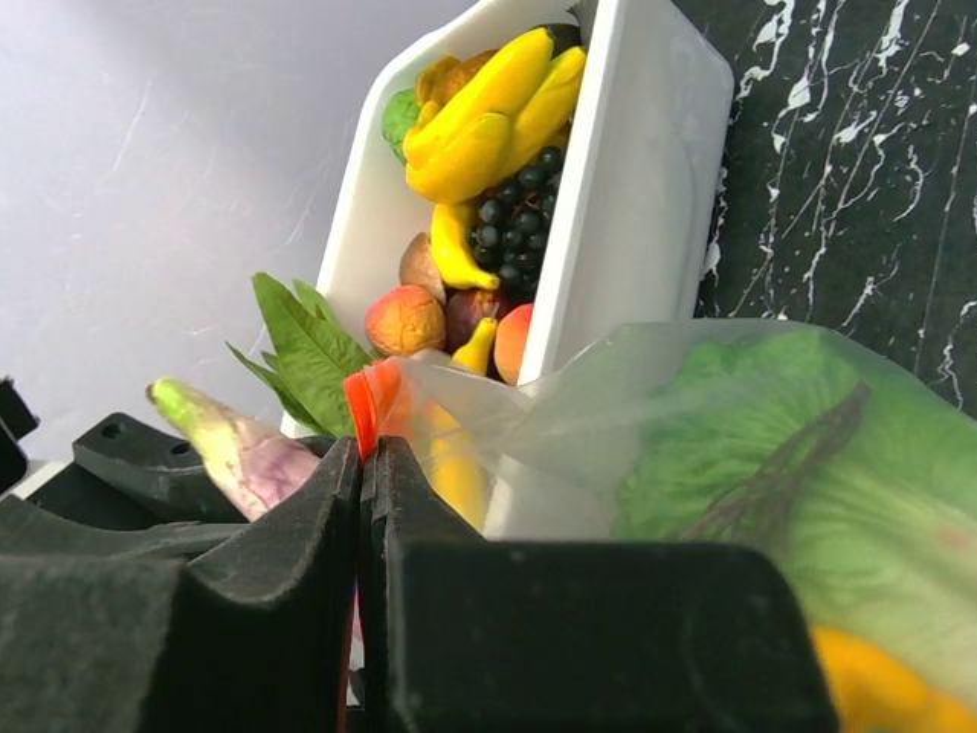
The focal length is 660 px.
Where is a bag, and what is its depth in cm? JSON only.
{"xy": [718, 431], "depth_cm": 33.1}
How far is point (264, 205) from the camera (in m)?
0.71
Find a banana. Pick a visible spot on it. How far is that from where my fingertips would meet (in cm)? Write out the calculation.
Where the fingertips would meet: at (365, 449), depth: about 14.9 cm
Banana: at (507, 80), depth: about 40.5 cm
Ahead = object depth - fingertip depth = 40.5 - 14.9 = 25.6 cm
Right of the fingertips: about 7.3 cm
Down from the fingertips: about -19.7 cm
Straight-line distance = sqrt(ahead^2 + right^2 + down^2) = sqrt(25.6^2 + 7.3^2 + (-19.7)^2) = 33.1 cm
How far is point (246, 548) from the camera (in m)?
0.09
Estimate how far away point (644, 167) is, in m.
0.36
